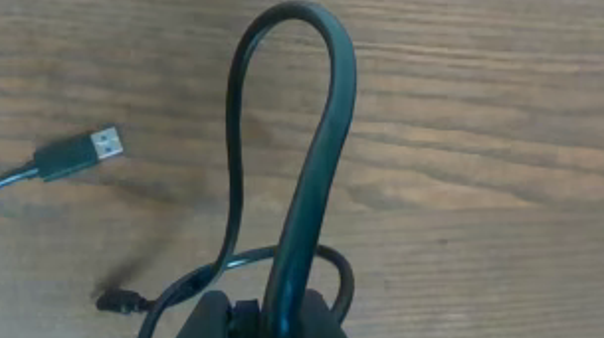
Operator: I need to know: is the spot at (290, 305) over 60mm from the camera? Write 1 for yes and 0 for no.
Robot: 1
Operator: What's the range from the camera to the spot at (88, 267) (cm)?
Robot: 29.0cm
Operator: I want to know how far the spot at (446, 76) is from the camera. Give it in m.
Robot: 0.361m
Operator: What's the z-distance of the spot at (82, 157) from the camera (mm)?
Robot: 298mm
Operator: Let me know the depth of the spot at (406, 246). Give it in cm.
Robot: 33.0cm
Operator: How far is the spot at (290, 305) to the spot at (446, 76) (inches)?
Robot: 11.6in
